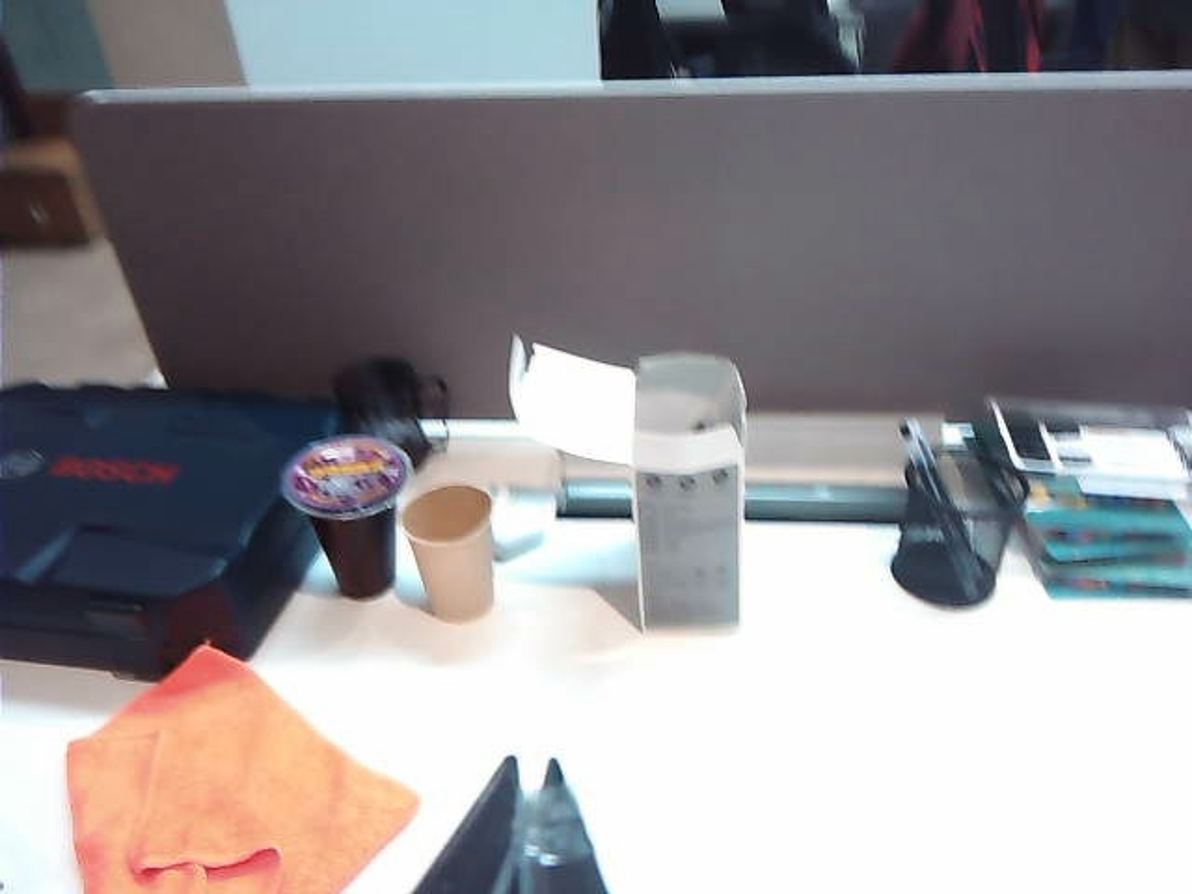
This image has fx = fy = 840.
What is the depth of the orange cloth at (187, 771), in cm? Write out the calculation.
True size ≈ 21.3 cm
Opposite edges: (66, 771), (377, 771)
Size in pixels = 377 - 66 = 311 px
Depth = focal length * true size / size in pixels = 840 * 21.3 / 311 = 57.5 cm
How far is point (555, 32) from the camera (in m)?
2.125
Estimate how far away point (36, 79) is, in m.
3.324
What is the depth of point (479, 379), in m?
0.864
